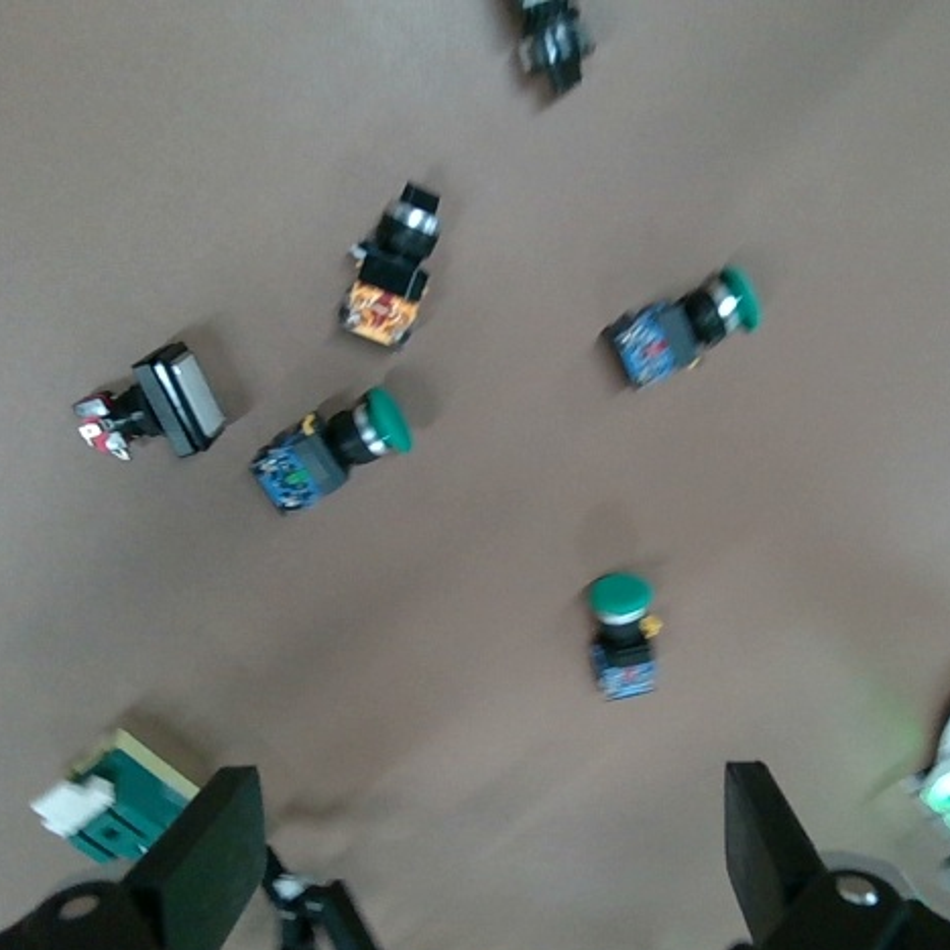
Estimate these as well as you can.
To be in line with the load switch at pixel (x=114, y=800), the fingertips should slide 22.8 cm to the left.
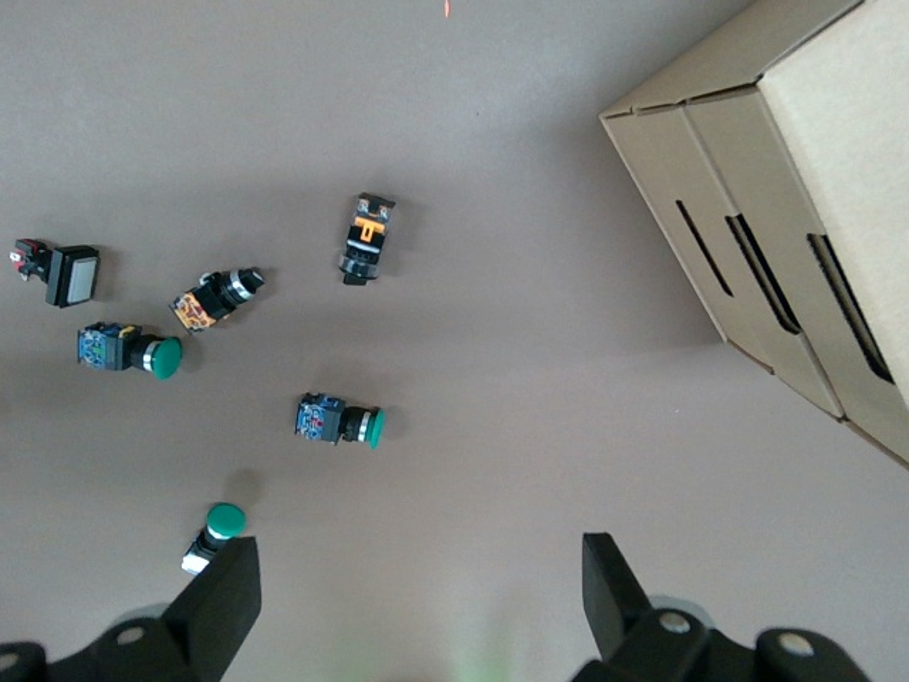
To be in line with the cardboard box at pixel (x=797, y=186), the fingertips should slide 15.9 cm to the right.
